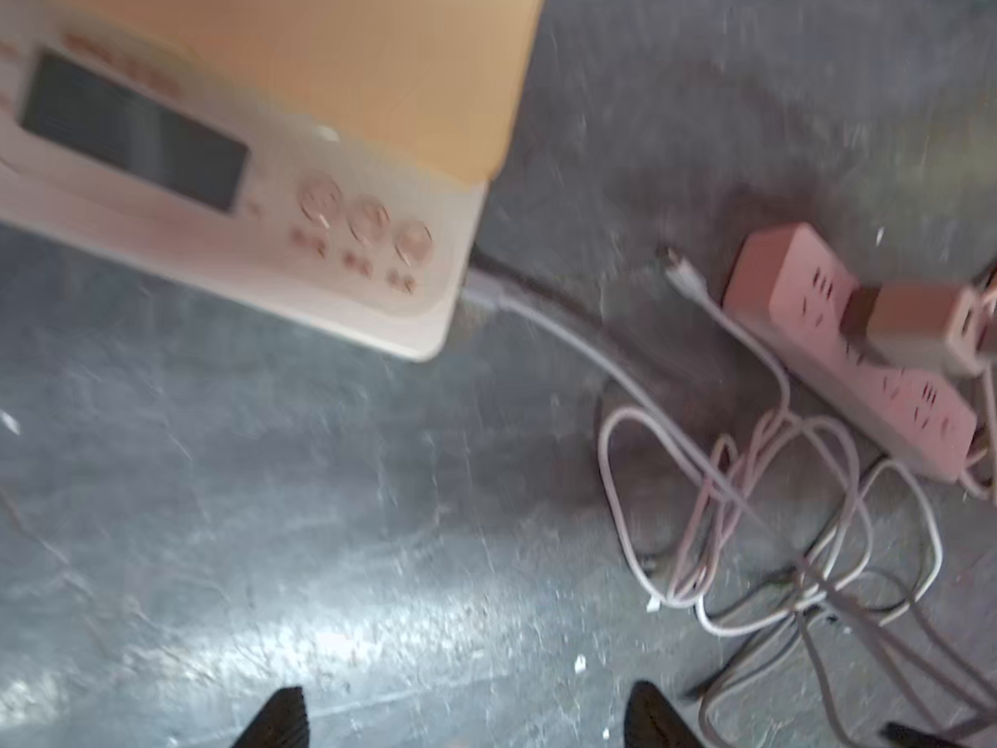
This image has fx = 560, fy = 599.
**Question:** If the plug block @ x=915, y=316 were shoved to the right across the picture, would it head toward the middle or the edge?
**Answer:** the edge

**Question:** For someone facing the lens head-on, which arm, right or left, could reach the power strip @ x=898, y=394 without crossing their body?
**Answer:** left

